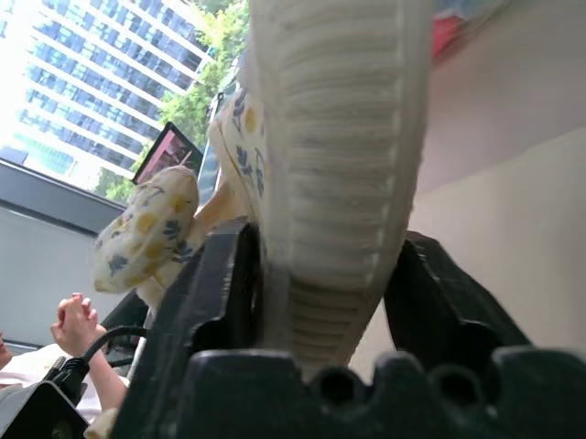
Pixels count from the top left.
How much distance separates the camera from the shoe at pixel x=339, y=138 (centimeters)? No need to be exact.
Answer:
6 cm
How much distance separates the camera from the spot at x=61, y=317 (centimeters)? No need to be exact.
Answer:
90 cm
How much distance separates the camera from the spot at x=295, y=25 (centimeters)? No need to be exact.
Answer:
6 cm
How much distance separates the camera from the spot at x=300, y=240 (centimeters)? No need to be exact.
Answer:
7 cm
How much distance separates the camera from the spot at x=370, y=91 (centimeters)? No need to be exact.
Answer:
6 cm
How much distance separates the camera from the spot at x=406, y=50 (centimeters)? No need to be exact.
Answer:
6 cm
